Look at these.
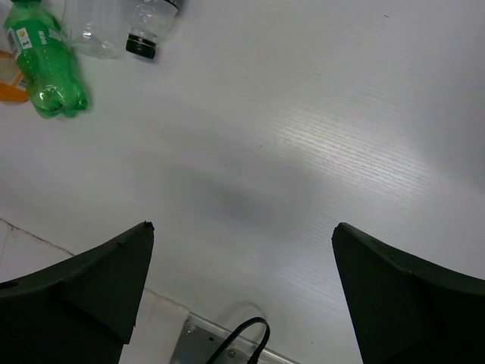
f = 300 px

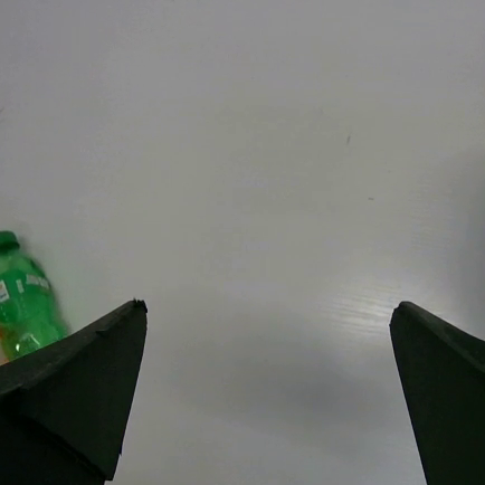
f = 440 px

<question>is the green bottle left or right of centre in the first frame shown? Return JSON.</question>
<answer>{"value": "left"}</answer>
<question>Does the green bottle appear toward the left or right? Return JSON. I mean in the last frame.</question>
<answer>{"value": "left"}</answer>
